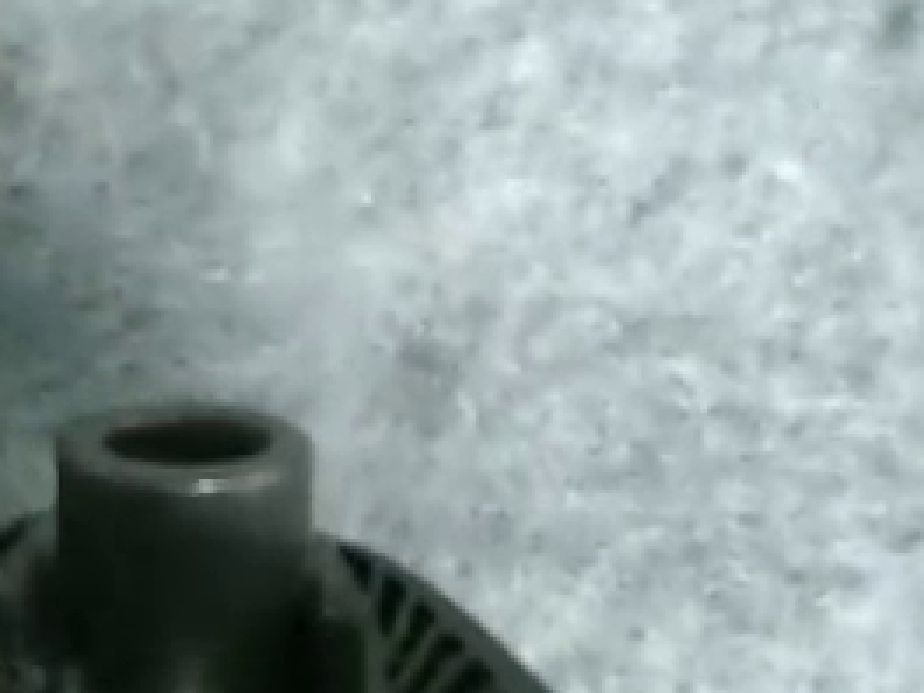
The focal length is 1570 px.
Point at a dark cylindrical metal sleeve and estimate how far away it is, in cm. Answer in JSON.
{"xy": [183, 502], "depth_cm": 10.9}
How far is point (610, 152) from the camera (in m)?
0.161
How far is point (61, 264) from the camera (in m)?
0.160
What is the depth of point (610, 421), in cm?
15.6
